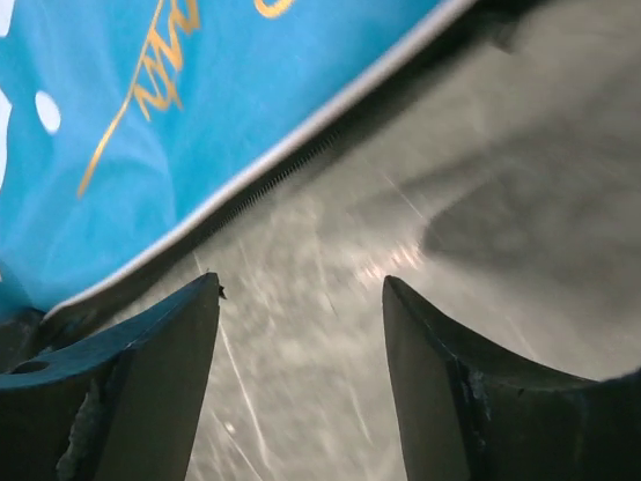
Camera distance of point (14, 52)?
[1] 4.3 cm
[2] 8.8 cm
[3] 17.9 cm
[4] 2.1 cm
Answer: 3
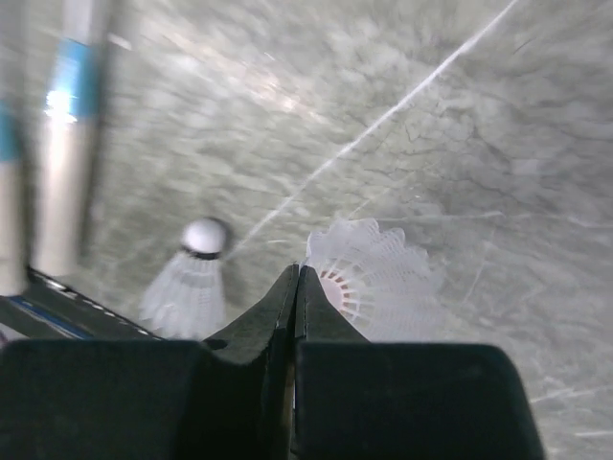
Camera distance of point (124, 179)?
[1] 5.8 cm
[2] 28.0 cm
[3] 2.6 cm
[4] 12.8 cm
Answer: 2
